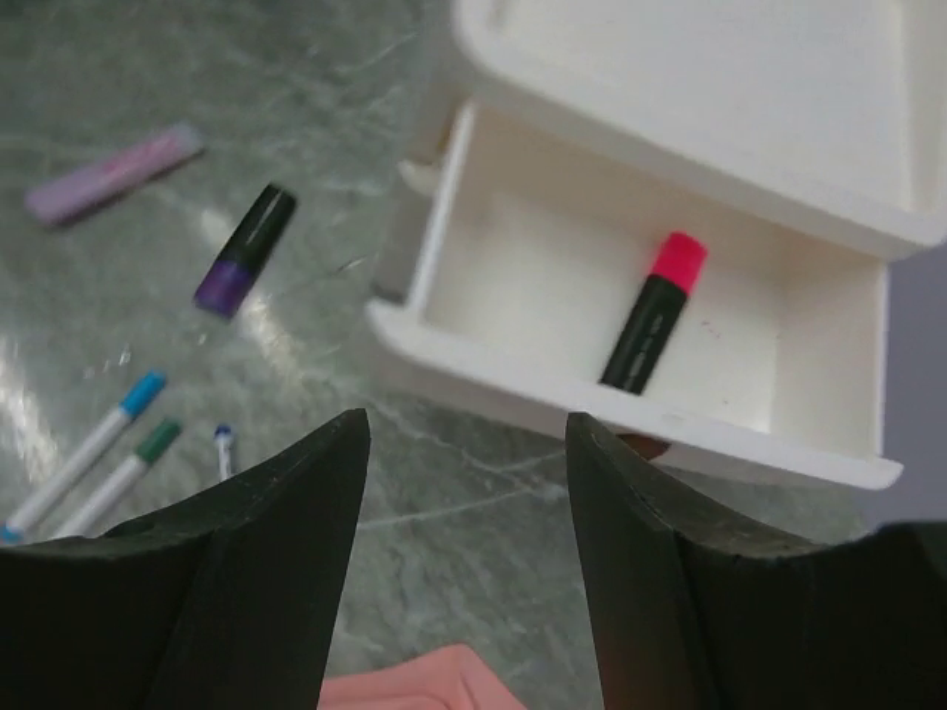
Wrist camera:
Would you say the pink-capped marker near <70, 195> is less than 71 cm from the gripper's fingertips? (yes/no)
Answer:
yes
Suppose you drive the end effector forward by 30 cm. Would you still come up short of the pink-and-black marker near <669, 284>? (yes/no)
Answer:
no
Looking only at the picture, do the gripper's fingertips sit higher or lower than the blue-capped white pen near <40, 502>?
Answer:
higher
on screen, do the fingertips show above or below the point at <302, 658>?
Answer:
above
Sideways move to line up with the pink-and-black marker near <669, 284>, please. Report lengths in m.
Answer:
right 0.105 m
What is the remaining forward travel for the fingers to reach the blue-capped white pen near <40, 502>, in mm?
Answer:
68 mm
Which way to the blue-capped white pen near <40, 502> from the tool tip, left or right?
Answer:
left
